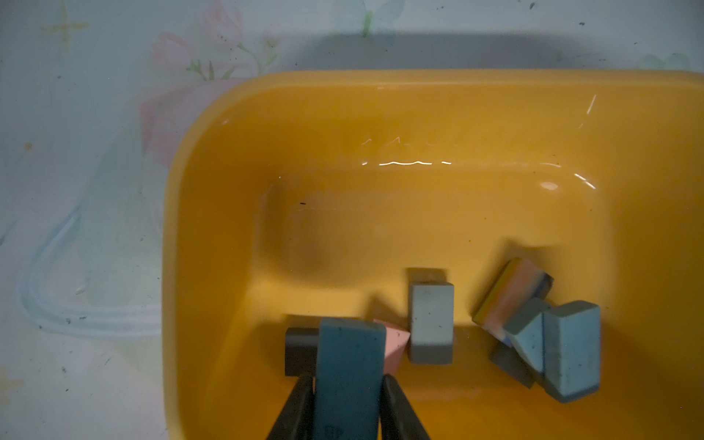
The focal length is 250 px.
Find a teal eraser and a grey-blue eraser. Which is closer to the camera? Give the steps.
Teal eraser: pixel (358, 384), depth: about 7.9 cm
Grey-blue eraser: pixel (431, 298), depth: about 14.1 cm
Compare the depths: 7.9 < 14.1
Answer: teal eraser
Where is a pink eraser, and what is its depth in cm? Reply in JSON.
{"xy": [397, 335], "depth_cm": 14.0}
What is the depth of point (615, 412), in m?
0.133
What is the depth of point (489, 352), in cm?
15.2
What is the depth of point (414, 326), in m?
0.142
